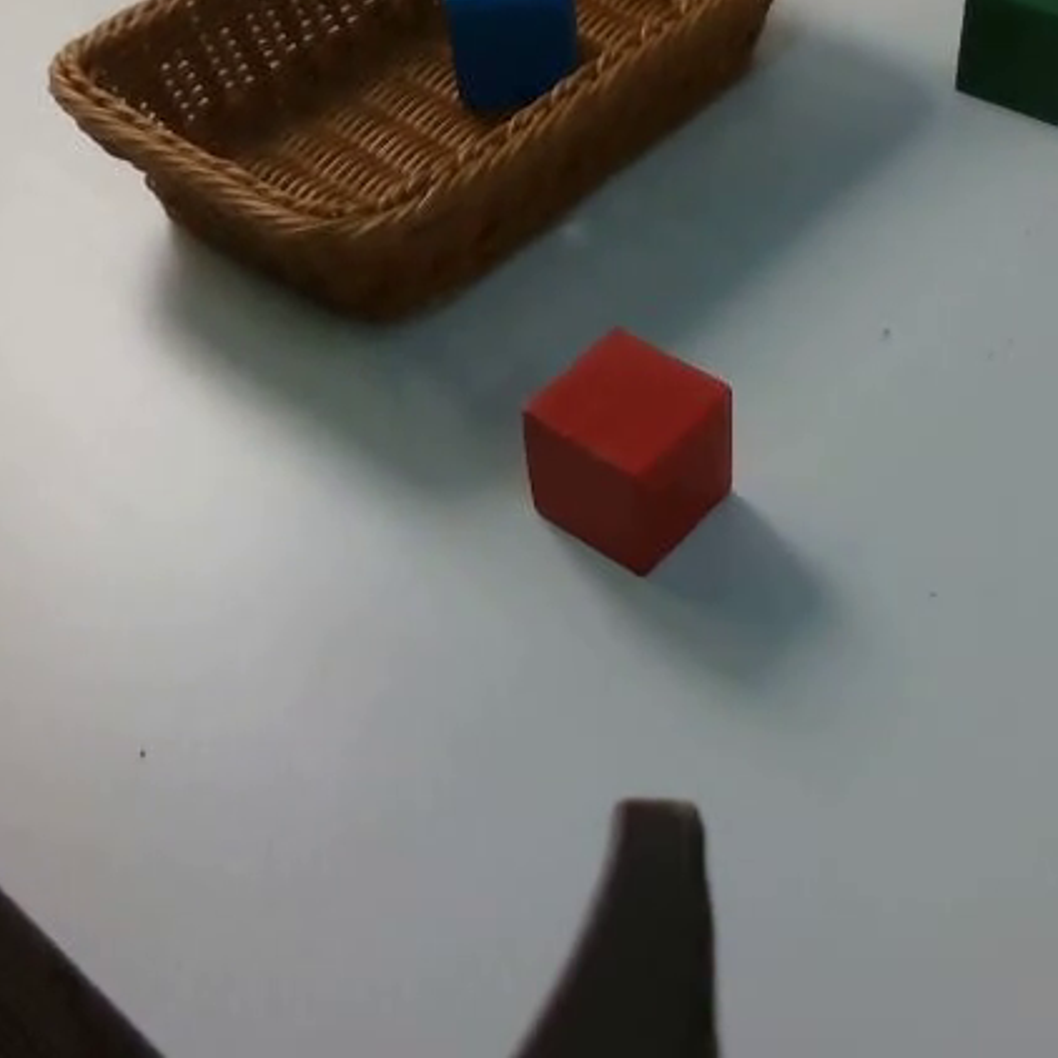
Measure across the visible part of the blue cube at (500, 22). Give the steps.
Physical span ≈ 5.4 cm
Edge pixels: (449, 27), (576, 16)
Span in the image = √((576 − 449)² + (27 − 16)²) = 127 px
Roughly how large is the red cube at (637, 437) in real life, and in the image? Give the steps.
Physical span ≈ 7.2 cm
Edge pixels: (553, 522), (702, 373)
Span in the image = √((702 − 553)² + (522 − 373)²) = 211 px
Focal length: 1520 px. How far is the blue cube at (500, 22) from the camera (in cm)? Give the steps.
Depth = focal length × physical span / span in the image = 1520 × 5.4 / 127 = 64.6 cm
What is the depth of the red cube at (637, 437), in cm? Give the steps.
Depth = focal length × physical span / span in the image = 1520 × 7.2 / 211 = 51.9 cm
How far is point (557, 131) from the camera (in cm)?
57.4
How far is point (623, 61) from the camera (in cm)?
59.2
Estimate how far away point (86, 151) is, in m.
0.697
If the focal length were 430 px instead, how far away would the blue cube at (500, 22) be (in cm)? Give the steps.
Depth = focal length × physical span / span in the image = 430 × 5.4 / 127 = 18.3 cm
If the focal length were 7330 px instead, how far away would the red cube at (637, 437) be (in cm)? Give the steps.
Depth = focal length × physical span / span in the image = 7330 × 7.2 / 211 = 250.1 cm
